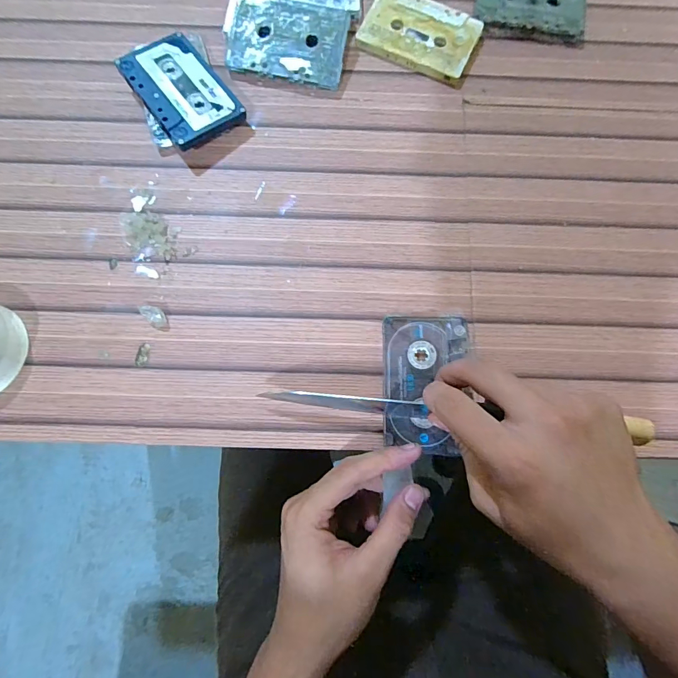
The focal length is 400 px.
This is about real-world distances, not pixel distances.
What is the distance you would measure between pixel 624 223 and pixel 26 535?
130.6 cm

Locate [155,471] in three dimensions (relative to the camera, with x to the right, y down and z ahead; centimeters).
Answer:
(-45.3, 32.7, 98.7)

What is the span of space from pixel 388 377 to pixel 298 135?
221mm

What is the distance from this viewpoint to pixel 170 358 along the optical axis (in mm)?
304

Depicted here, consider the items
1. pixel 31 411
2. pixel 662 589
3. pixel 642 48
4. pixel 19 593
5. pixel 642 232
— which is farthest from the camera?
pixel 19 593

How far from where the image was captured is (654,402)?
300mm

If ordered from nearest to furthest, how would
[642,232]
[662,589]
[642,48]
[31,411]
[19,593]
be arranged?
1. [662,589]
2. [31,411]
3. [642,232]
4. [642,48]
5. [19,593]

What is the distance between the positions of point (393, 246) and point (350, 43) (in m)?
0.201

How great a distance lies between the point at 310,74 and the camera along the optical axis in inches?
13.73

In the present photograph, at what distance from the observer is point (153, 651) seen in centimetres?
91.9

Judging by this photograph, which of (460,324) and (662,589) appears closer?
(662,589)

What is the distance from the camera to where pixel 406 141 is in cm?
34.4

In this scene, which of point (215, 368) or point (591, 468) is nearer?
point (591, 468)

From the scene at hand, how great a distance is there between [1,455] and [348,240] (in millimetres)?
1142

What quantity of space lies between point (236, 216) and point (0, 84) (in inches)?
9.90

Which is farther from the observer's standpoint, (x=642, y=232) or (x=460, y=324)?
(x=642, y=232)

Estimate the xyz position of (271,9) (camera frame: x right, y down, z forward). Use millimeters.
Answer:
(-59, -287, 349)

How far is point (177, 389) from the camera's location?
0.977ft

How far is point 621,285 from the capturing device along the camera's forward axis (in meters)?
0.323

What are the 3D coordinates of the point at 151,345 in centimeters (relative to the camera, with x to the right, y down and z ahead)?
(-14.3, 0.5, 30.6)

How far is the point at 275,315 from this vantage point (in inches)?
12.25

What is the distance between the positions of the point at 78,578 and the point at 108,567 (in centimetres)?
7.1

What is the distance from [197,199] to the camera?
33.3 cm
